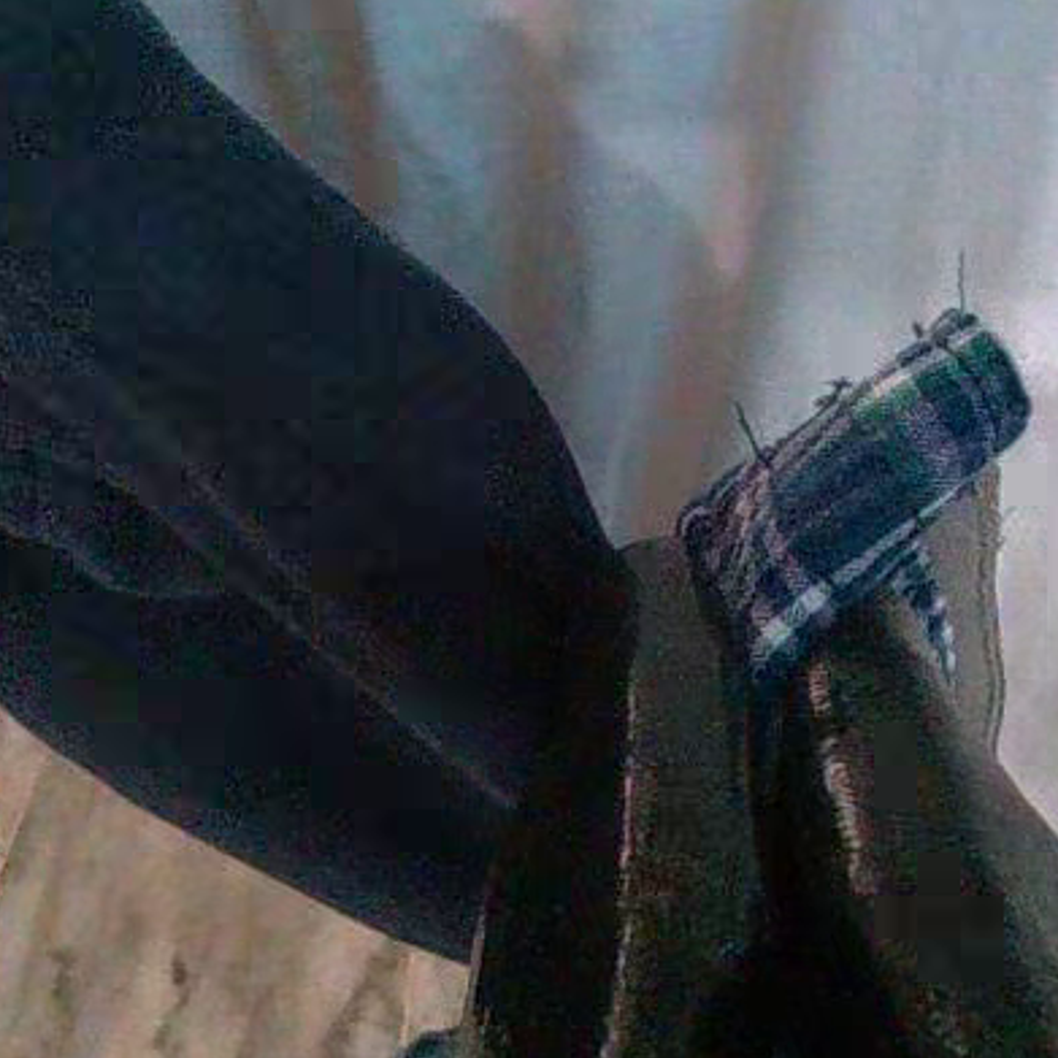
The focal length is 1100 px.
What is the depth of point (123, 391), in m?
0.090
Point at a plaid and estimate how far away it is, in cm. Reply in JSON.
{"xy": [810, 523], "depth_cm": 7.1}
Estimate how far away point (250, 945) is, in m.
0.708
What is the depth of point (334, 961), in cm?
70.2
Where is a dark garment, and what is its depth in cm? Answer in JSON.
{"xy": [150, 428], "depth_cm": 9.0}
